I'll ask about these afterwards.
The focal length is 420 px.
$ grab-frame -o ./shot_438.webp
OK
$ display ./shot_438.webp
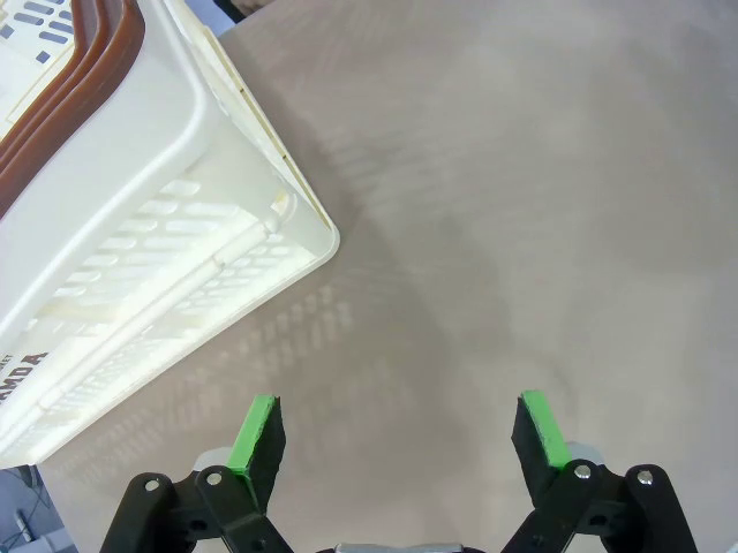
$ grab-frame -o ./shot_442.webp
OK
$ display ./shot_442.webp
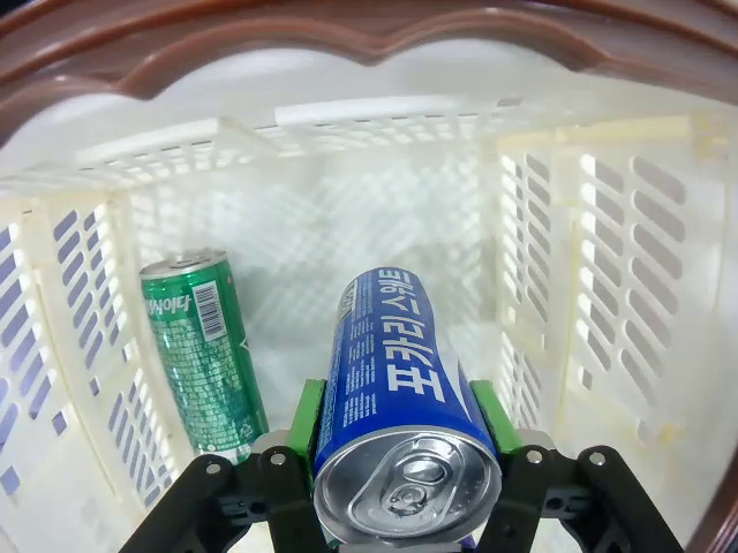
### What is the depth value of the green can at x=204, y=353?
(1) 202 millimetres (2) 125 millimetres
1

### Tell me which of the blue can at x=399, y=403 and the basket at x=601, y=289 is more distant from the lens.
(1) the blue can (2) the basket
2

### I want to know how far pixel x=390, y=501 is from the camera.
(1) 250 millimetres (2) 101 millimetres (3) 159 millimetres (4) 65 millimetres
2

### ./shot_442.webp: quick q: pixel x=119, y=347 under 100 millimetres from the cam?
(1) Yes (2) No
2

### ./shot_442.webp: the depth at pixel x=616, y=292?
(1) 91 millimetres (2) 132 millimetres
2

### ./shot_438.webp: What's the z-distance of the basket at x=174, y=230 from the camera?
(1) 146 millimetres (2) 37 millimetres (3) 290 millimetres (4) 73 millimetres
1

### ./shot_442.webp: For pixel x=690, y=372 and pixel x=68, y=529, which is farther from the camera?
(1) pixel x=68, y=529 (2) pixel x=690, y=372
1

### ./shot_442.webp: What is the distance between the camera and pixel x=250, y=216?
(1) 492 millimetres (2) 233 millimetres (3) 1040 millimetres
2

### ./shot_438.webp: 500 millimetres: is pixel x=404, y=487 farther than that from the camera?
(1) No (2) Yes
1

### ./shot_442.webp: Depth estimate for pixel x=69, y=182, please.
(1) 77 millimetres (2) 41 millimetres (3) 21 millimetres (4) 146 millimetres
4

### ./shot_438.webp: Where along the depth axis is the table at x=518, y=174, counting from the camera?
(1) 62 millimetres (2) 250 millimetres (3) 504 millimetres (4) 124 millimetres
2

